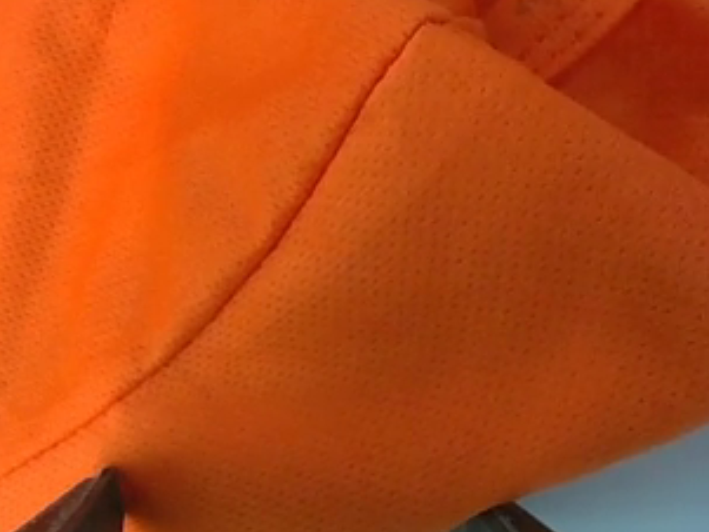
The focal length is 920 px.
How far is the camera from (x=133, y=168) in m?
0.154

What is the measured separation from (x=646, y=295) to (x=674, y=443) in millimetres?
32

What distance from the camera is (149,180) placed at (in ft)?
0.496

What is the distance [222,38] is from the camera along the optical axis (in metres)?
0.144

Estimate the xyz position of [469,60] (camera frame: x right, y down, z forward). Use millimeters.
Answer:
(15, -26, 124)

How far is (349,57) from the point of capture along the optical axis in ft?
0.432

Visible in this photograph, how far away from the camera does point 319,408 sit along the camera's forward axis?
0.132m

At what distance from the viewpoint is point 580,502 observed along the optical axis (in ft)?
0.477

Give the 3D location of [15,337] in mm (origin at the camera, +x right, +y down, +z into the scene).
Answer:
(-61, 13, 162)

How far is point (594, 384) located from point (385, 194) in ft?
0.124

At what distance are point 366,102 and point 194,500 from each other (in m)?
0.065

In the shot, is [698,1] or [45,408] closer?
[698,1]

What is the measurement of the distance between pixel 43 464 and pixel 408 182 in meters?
0.083

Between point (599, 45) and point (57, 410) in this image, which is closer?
point (599, 45)

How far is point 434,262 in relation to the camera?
0.126 metres

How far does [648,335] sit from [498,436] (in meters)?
0.024

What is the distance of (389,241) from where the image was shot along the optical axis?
12.7 centimetres

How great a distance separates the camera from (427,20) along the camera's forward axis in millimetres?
129

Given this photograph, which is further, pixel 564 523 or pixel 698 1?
pixel 564 523

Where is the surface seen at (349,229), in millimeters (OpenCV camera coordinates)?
(-1, -5, 128)

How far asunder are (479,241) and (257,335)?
0.034m
